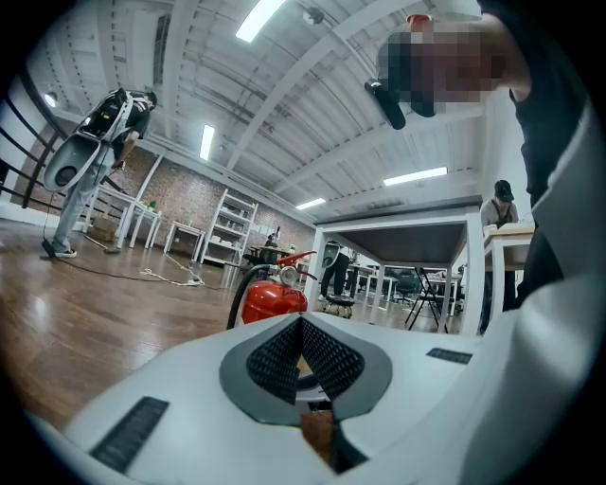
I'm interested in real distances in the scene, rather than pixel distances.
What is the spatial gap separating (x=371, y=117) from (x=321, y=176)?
2.07 meters

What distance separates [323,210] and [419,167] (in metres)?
3.57

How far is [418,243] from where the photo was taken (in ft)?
2.40

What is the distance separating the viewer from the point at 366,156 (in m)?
2.70

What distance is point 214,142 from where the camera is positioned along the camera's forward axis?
294.3cm

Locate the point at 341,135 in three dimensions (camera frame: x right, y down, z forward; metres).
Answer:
(0.764, -2.038, 2.366)

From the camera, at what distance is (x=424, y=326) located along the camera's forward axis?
4.518 feet

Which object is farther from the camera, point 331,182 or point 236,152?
point 331,182

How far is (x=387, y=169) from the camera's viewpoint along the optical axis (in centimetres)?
285.6

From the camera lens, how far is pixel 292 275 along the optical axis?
0.934 ft

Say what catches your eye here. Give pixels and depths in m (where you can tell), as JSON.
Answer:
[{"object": "person", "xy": [499, 203]}, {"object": "extinguisher", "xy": [272, 296], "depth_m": 0.245}]

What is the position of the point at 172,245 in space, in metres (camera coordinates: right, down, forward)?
(-3.399, 0.145, 2.996)

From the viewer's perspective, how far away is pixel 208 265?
306.9 centimetres

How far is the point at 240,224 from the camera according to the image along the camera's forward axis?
4.22 meters

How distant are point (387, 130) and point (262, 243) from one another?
14.739 feet

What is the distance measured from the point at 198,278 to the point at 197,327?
4.426ft

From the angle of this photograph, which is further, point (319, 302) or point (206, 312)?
point (319, 302)

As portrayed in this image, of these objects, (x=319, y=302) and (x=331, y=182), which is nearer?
(x=319, y=302)
